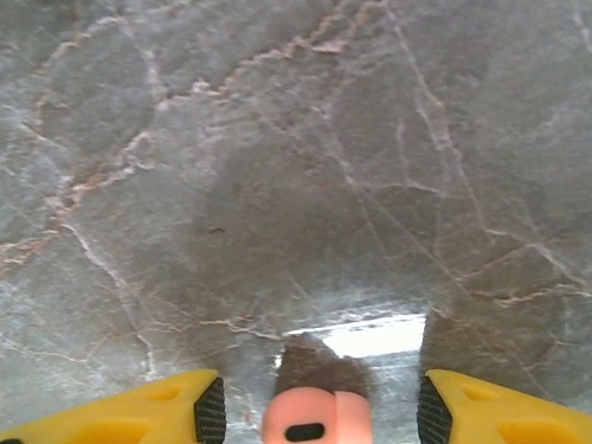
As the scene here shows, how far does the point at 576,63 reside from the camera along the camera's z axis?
0.07 meters

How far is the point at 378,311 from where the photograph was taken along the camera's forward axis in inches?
3.44

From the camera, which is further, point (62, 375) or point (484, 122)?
point (62, 375)

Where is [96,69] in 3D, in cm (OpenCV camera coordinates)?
(-3.3, -2.6, 7.9)

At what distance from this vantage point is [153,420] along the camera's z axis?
2.77 inches

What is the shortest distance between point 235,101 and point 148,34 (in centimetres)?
1.7

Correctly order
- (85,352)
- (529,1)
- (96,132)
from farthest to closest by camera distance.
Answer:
(85,352) → (96,132) → (529,1)

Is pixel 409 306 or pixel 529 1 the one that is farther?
pixel 409 306

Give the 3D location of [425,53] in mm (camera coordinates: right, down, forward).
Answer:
(19, -25, 68)

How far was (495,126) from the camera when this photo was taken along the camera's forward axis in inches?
2.76

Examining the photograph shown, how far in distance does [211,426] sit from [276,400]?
0.042 feet

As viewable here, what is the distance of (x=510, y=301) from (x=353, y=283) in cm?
2.9

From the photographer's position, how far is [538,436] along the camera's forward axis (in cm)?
6.9

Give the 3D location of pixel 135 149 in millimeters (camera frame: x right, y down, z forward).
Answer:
(-28, -13, 83)

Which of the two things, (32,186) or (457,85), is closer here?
(457,85)

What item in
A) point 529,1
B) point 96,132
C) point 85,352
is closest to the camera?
point 529,1

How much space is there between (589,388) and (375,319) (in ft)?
0.14

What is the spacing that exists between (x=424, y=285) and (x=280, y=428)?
37 millimetres

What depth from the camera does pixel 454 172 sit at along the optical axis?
7.4 cm

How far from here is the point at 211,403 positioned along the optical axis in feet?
0.28

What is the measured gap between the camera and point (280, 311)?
9.2 cm

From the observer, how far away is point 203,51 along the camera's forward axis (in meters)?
0.07
